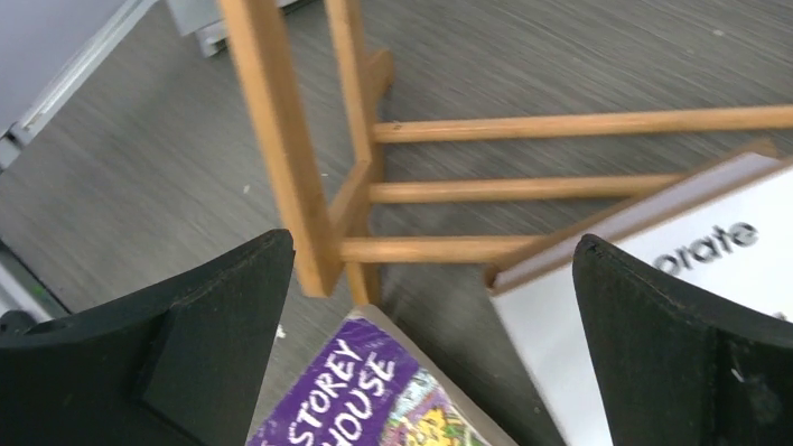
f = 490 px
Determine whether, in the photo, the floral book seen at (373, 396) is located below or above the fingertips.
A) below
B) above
A) below
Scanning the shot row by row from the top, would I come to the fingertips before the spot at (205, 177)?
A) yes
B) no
B) no
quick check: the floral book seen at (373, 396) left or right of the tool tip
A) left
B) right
A) left
